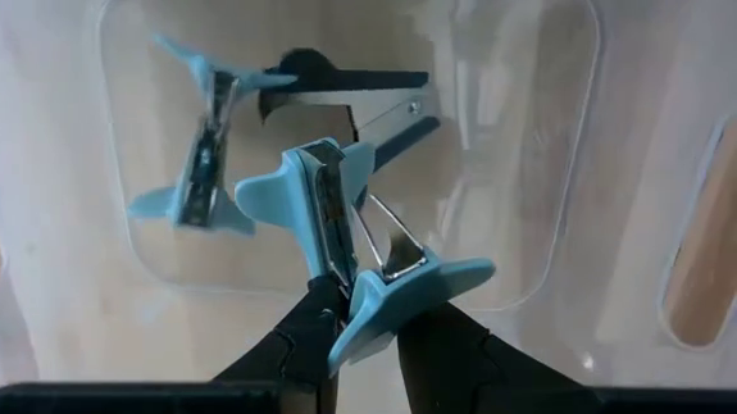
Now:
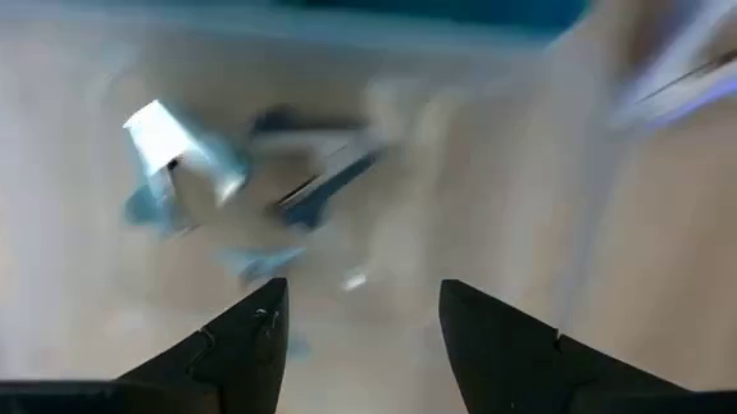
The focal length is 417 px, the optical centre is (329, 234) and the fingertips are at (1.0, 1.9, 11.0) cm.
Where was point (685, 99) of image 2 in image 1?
out of view
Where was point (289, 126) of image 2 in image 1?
[314, 76]
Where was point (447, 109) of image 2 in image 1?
[534, 40]
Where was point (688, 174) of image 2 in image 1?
out of view
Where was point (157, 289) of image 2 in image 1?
[182, 272]
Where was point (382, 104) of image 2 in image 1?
[438, 47]
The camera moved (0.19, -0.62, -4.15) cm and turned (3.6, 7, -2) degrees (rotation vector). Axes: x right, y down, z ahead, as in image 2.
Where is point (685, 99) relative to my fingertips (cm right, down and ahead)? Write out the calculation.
Match in image 1: out of view, so can't triangulate
Depth by eye ≈ 16.8 cm
Right of the camera ≈ 14.5 cm
Down from the camera ≈ -5.5 cm
From the fingertips = (right, down, depth) − fingertips = (14.5, -5.5, 16.8) − (1.0, 1.9, 11.0) = (13.5, -7.4, 5.8) cm
Is that point where the fingertips would close? no
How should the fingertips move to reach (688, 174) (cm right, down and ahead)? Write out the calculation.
Match in image 1: out of view, so can't triangulate
Depth by eye ≈ 19.1 cm
Right of the camera ≈ 16.7 cm
Down from the camera ≈ -2.8 cm
From the fingertips = (right, down, depth) − fingertips = (16.7, -2.8, 19.1) − (1.0, 1.9, 11.0) = (15.7, -4.7, 8.1) cm
Is that point where the fingertips would close? no
